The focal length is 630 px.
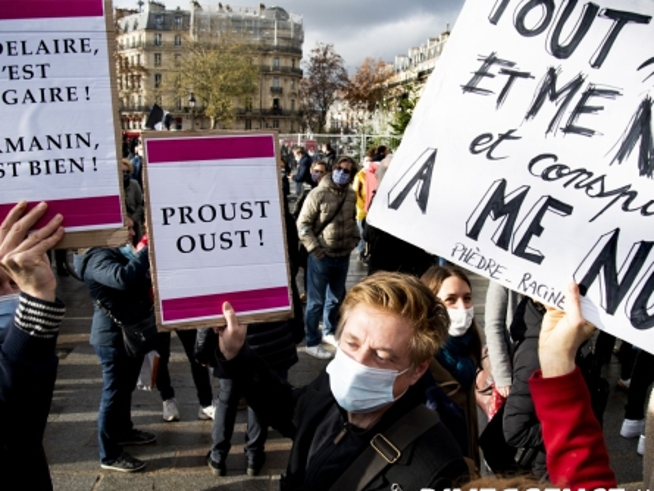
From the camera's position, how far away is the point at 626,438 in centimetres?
456

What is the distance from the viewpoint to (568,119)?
65.8 inches

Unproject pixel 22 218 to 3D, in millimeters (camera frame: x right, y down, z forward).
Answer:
(-806, -73, 1718)

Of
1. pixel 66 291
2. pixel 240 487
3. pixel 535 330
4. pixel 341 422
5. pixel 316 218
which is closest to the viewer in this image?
pixel 341 422

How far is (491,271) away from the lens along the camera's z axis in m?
1.68

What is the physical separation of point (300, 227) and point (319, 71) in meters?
53.8

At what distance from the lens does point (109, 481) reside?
13.1ft

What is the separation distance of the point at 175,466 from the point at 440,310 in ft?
9.42

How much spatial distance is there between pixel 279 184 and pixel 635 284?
109 centimetres

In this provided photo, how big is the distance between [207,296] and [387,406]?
64 cm

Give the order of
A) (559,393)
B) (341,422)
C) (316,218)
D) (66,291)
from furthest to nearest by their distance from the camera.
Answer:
(66,291), (316,218), (341,422), (559,393)

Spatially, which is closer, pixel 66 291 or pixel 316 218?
pixel 316 218

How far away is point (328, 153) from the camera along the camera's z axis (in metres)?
23.1

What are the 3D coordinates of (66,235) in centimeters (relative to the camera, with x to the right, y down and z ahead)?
(-71, -3, 175)

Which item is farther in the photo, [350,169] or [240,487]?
[350,169]

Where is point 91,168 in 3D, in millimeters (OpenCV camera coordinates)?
(-663, -219, 1818)

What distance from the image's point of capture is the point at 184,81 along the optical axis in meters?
49.7

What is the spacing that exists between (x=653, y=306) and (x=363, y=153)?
16.1 m

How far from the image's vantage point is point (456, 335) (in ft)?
9.80

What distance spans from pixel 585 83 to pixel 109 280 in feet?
9.68

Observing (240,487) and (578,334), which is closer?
(578,334)

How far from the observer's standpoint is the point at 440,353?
9.31 feet

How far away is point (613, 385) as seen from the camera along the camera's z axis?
18.5 feet
